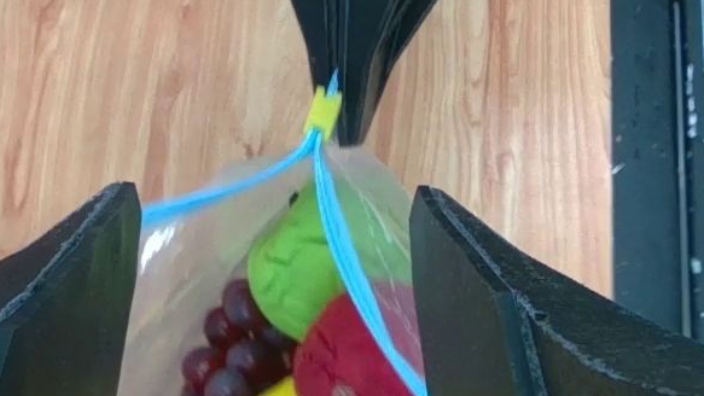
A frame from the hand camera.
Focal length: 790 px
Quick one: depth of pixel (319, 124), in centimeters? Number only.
24.2
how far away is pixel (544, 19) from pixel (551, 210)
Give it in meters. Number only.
0.113
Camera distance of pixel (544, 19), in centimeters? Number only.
46.4
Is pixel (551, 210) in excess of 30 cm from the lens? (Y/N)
Y
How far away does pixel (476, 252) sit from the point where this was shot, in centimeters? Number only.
11.4
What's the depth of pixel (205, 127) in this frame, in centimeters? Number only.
48.1
